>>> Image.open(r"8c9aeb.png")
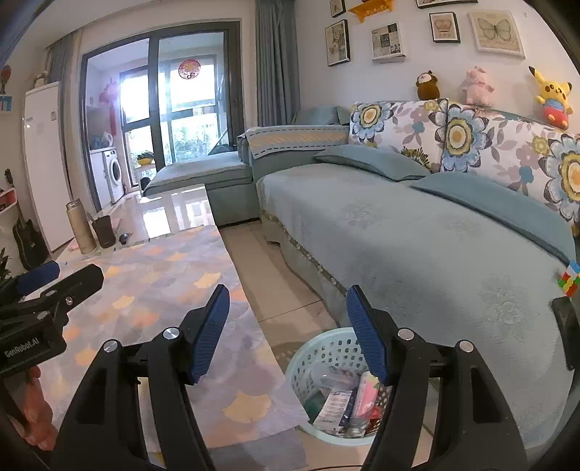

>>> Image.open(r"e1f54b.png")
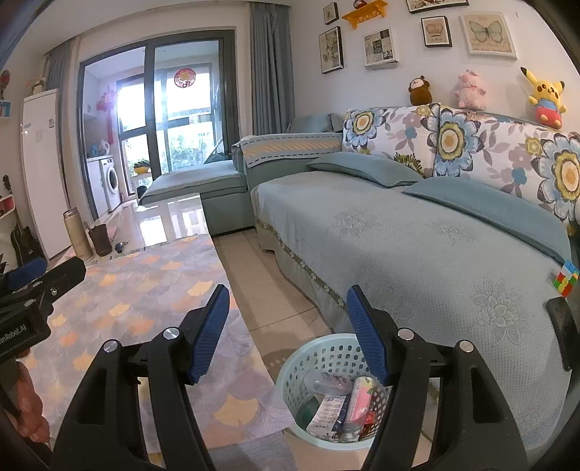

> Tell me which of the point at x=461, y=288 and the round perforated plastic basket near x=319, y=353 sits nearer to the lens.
The point at x=461, y=288.
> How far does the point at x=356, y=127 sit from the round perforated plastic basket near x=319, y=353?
1.198m.
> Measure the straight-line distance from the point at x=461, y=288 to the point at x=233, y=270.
1.055m.
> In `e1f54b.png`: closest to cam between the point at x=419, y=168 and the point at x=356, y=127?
The point at x=419, y=168.
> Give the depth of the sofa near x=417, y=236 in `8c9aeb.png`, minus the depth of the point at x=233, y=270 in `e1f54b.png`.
-0.694m.
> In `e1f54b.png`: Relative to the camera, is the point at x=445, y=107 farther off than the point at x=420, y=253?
Yes.
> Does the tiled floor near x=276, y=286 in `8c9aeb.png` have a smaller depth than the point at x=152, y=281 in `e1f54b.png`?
No.
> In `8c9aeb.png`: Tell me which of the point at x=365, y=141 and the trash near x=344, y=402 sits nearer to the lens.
The trash near x=344, y=402.
